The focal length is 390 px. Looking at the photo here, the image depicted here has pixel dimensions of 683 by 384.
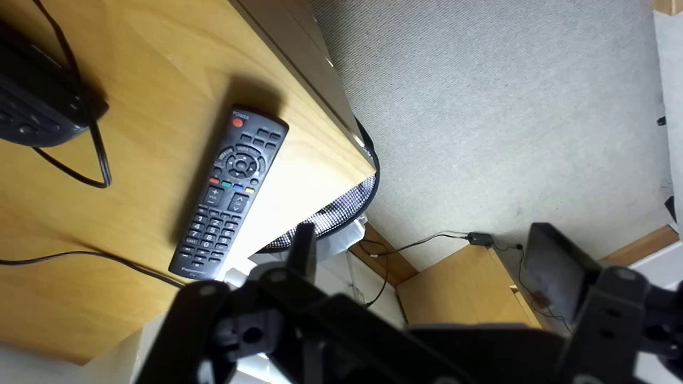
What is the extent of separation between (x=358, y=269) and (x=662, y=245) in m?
1.388

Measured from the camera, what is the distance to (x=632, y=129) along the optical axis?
1.383 meters

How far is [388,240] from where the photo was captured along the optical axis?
158.4 centimetres

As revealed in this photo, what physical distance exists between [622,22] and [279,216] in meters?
1.227

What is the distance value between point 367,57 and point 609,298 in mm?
1064

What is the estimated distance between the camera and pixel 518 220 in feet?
5.301

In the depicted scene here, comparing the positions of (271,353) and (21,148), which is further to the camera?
(21,148)

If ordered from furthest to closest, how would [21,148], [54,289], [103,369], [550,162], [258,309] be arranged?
1. [550,162]
2. [103,369]
3. [54,289]
4. [21,148]
5. [258,309]

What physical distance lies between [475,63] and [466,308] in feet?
3.028

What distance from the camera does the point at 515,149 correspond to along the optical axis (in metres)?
1.367

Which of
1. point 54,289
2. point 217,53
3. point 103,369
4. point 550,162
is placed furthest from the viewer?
point 550,162

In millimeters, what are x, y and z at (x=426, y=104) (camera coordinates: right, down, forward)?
(251, -271, 1199)

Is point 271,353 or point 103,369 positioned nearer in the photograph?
point 271,353

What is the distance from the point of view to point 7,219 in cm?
36.1

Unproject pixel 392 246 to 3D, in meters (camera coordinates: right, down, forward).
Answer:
(0.198, 0.217, 1.601)

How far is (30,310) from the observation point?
1.447 ft

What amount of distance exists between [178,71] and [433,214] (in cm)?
132.1

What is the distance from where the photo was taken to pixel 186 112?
0.322 m

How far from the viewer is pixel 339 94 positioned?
463mm

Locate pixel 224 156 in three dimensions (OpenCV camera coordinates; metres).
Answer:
(-0.099, -0.031, 0.324)

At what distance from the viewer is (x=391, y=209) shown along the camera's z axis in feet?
4.836

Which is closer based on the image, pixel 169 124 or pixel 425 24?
pixel 169 124

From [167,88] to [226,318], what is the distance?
25.9 cm
